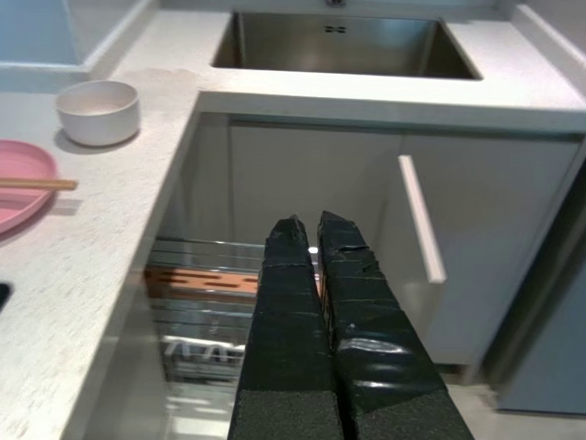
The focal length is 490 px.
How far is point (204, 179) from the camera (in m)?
0.942
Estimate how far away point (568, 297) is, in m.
0.983
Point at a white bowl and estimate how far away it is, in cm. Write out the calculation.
Location: (106, 121)
Opposite edges: (59, 116), (138, 110)
Size in pixels = sqrt((138 - 59)^2 + (116 - 110)^2) = 79 px
Actual size ≈ 10.2 cm
Depth = focal length * actual size / size in pixels = 490 * 10.2 / 79 = 63.3 cm
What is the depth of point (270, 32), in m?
1.158
